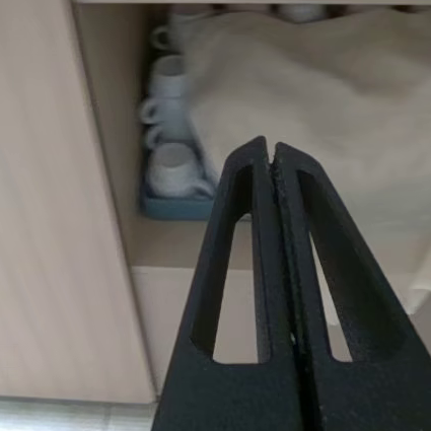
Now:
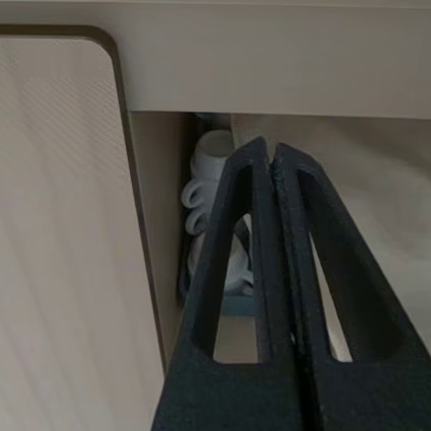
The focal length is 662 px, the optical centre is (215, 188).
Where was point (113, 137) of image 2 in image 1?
[62, 28]
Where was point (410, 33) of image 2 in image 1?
out of view
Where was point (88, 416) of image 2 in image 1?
[64, 313]
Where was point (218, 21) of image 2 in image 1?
out of view
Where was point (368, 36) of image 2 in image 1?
out of view
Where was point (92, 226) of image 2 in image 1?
[52, 114]
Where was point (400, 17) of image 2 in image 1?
out of view
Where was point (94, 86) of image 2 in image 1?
out of view
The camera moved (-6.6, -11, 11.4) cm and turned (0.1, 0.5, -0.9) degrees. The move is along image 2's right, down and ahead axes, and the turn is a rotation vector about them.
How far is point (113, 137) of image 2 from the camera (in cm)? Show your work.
Match in image 1: (62, 28)
Lens distortion: small
With the camera's turn undone = (62, 28) rotated by (-0.1, -0.5, 0.9) degrees = (58, 26)
Shift in y = 26 - 137 = -111 px
Pixels from centre = 26 - 188 = -162 px
Depth = (focal length * move down - pixels from centre * move ahead) / shift = (662 * (-11) - (-162) * 11.4) / (-111) = (-7282 - (-1846.8)) / (-111) = -5435.2 / (-111) = 49.0 cm
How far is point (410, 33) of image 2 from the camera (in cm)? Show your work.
Match in image 1: out of view, so can't triangulate
Estimated depth ~ 41.8 cm
